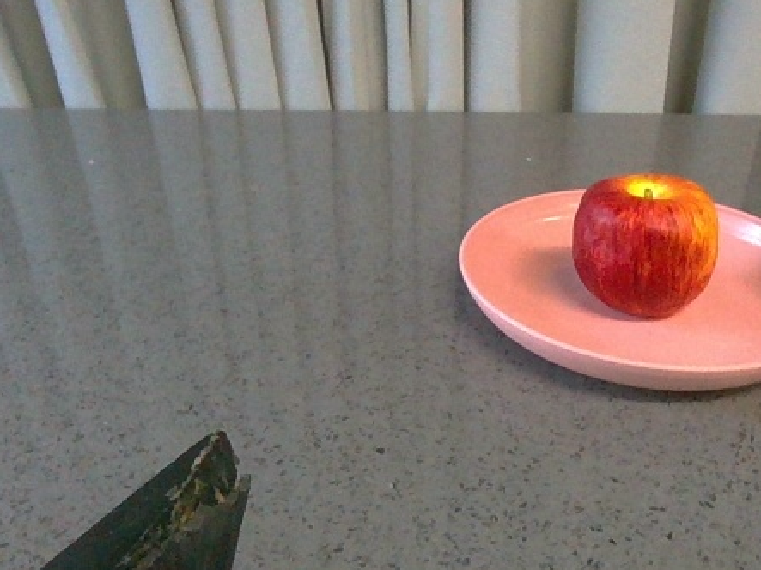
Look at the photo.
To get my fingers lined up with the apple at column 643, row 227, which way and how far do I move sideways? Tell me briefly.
Roughly 8.0 centimeters right.
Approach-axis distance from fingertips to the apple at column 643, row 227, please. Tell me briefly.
20.9 centimeters.
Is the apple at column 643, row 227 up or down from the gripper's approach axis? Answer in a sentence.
Move the gripper down.
